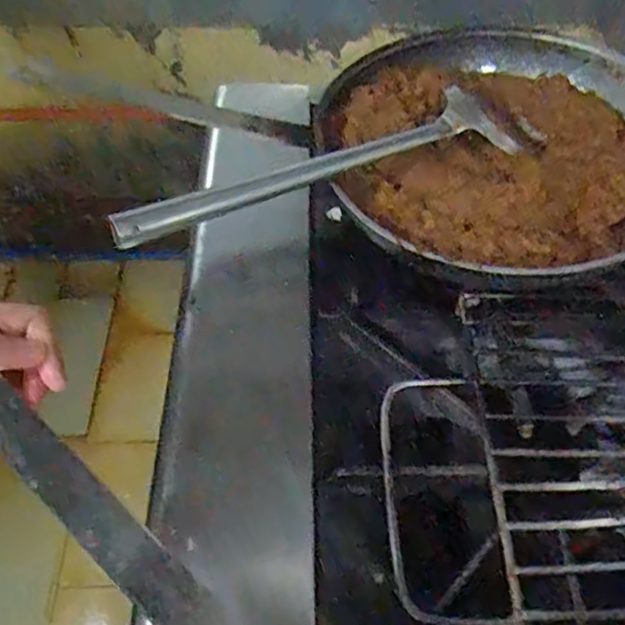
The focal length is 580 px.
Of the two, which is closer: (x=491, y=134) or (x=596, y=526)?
(x=596, y=526)

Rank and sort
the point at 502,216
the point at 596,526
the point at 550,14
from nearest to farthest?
the point at 596,526 → the point at 502,216 → the point at 550,14

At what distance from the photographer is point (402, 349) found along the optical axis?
46.2cm

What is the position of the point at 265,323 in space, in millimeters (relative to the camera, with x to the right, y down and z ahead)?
(-38, 9, 475)

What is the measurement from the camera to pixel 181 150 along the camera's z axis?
49.2 centimetres

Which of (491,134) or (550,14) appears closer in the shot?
(491,134)

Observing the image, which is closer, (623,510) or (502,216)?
(623,510)

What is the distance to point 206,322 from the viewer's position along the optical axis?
1.582ft

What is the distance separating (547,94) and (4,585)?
117.1cm

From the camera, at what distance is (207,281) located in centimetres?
49.1

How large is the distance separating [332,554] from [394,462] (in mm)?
71

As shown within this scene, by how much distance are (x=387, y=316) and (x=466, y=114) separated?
18.9 cm

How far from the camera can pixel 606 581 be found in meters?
0.339

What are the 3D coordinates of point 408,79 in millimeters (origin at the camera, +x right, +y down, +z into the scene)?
(91, -220, 551)

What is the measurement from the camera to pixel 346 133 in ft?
1.776

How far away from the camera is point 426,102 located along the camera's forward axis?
55.6cm

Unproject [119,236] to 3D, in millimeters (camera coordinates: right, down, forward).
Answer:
(-127, -50, 386)

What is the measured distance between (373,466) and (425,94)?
362mm

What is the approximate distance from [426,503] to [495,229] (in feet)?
0.681

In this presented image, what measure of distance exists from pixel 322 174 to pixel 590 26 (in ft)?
1.047

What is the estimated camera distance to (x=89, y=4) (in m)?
0.292

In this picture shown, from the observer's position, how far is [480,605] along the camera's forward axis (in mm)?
336

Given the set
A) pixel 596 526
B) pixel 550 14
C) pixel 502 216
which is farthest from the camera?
pixel 550 14
